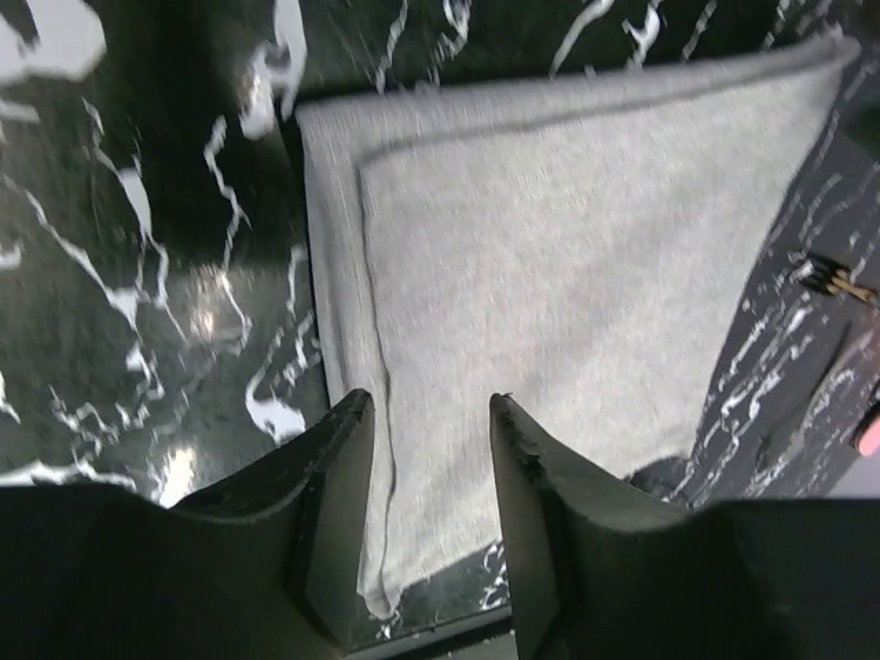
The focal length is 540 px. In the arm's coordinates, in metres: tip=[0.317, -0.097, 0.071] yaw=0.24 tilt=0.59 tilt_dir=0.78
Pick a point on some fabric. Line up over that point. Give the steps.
Fabric: pixel (545, 241)
Going straight down, the gripper lands at: (365, 321)
Offset right in the image: about 0.079 m
Offset up in the image: about 0.013 m
Image right, in the arm's axes = (cos(yaw), sin(yaw)) = (cos(0.24), sin(0.24)) = (0.971, 0.238)
Image up, in the arm's axes = (-sin(yaw), cos(yaw)) = (-0.238, 0.971)
Move = offset right * image right + offset up * image up = 0.079 * (0.971, 0.238) + 0.013 * (-0.238, 0.971) = (0.074, 0.031) m
Goal = tip + move = (0.317, -0.097) + (0.074, 0.031) = (0.391, -0.066) m
Length of the move = sqrt(0.074^2 + 0.031^2) = 0.080 m
Lined up before the move (within 0.02 m)? 0.080 >= 0.02, so no
